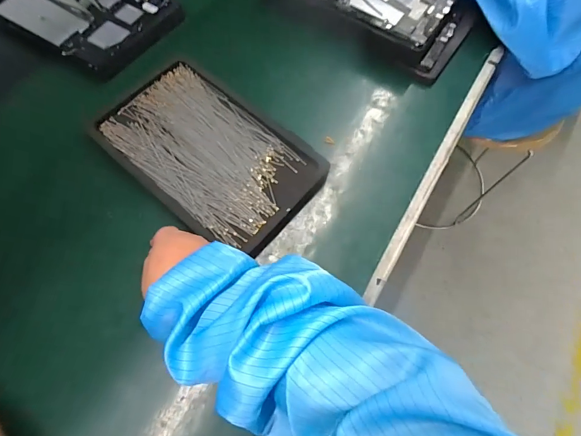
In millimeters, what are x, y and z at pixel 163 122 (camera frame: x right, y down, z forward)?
(-148, -111, 410)

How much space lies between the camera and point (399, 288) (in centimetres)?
110.1

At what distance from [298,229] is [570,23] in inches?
18.44

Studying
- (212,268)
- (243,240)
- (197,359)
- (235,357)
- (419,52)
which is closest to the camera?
(235,357)

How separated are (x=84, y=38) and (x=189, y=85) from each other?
15.9 centimetres

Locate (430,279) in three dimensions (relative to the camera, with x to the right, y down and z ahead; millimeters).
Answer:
(426, 189, 1109)

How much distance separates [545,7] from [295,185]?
377mm

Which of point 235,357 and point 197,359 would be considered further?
point 197,359

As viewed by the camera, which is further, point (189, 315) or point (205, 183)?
point (205, 183)

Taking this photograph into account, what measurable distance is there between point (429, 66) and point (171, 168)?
34.8cm

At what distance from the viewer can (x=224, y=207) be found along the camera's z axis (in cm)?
37.6

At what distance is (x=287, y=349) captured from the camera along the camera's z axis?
0.204 meters

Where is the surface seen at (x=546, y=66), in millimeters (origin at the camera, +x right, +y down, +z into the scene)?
(345, -205, 486)

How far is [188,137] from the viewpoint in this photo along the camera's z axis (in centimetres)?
40.0

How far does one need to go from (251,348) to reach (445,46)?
465 millimetres

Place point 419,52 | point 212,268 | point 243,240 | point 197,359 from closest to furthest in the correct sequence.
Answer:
point 197,359 → point 212,268 → point 243,240 → point 419,52

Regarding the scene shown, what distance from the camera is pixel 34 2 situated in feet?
1.554

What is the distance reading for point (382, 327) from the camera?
0.230m

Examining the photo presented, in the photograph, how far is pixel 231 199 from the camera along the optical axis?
37.9 centimetres

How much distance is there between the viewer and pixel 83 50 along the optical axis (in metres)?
0.440

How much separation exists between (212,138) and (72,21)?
0.269 m

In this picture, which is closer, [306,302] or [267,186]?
[306,302]

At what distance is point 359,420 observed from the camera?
0.592 feet
